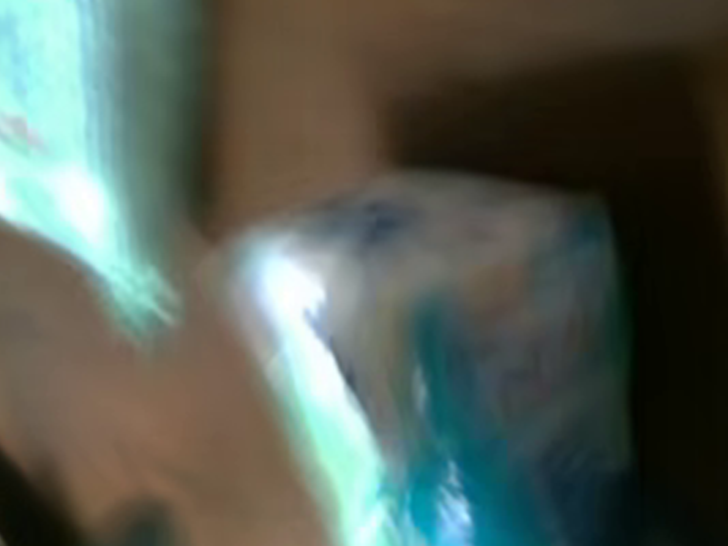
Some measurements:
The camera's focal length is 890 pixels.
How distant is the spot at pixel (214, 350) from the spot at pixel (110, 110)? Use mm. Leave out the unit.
81

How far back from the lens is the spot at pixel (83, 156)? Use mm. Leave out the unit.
154

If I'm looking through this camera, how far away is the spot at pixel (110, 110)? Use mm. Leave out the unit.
147

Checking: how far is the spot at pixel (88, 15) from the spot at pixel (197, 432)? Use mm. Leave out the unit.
144

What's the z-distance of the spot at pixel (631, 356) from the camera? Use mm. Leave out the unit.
108

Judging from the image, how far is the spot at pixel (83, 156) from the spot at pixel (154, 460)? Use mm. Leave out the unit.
169

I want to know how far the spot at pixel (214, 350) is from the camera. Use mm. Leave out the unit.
214

